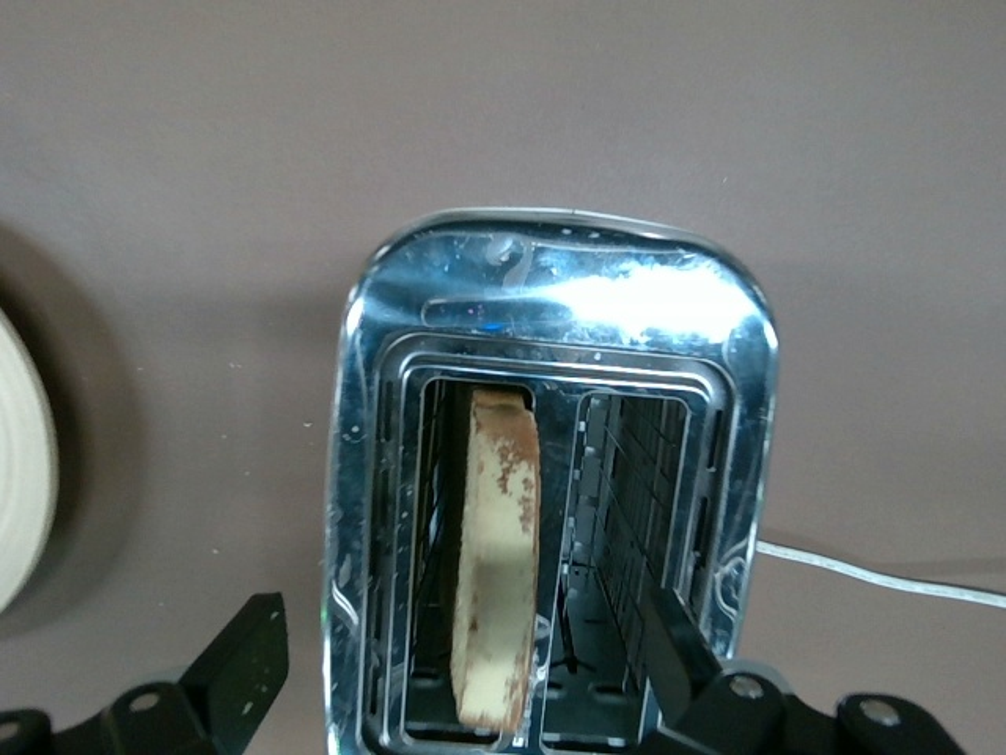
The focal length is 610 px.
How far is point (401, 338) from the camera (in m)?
0.195
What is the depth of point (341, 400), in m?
0.201
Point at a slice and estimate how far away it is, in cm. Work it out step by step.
Location: (497, 565)
Opposite edges: (459, 557), (536, 563)
Size in the image = √((536 − 459)² + (563 − 557)²) = 77 px
Actual size ≈ 2.2 cm
Distance = focal length × actual size / size in the image = 610 × 2.2 / 77 = 17.4 cm
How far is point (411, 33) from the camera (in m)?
0.346
